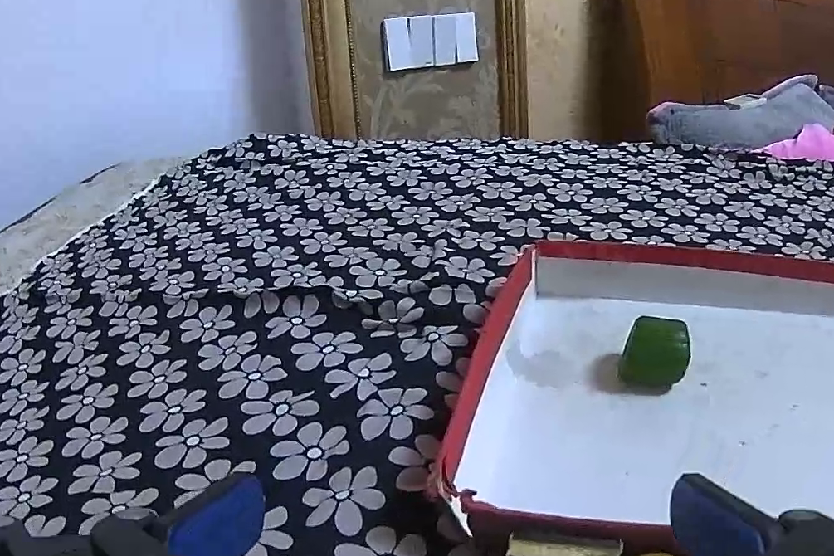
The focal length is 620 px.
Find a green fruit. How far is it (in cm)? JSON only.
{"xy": [655, 358], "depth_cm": 27.6}
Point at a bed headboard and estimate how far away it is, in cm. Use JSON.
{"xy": [719, 21], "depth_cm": 122.6}
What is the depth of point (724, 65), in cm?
126.1
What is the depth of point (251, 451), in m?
0.263
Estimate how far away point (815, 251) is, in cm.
41.2
